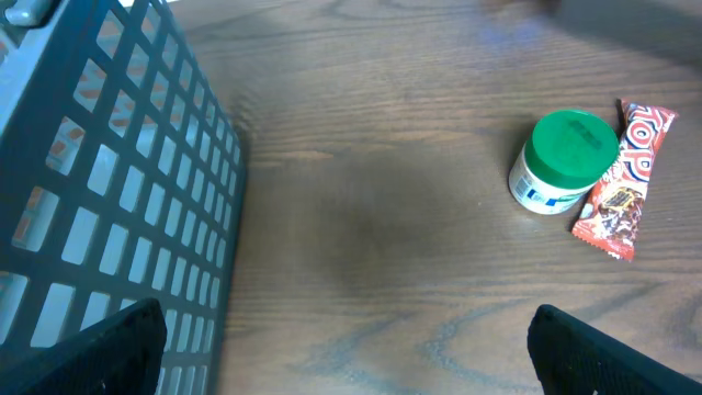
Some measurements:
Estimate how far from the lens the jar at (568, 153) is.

28.8 cm

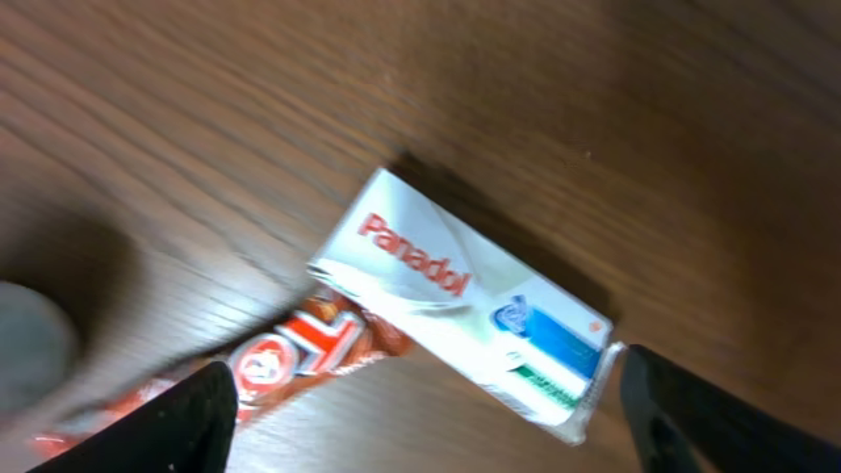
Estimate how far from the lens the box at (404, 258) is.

17.1 cm

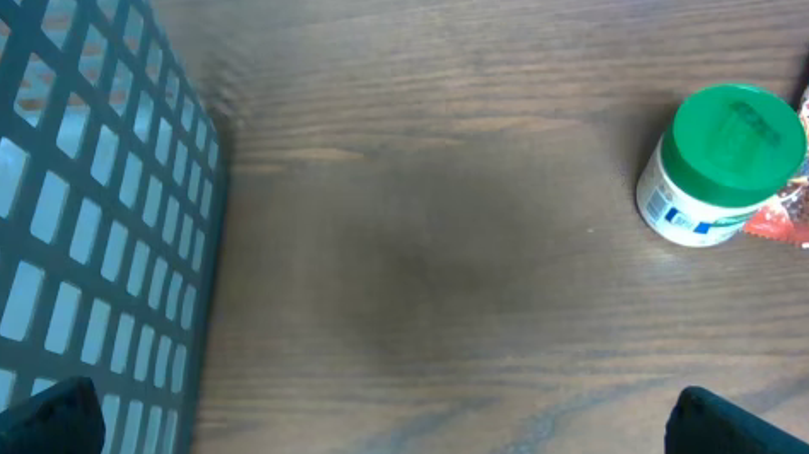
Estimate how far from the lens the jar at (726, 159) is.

28.6 cm

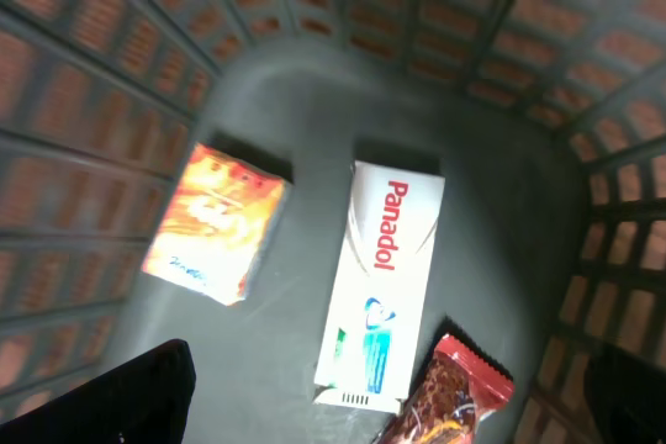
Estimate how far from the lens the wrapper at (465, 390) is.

22.0 cm

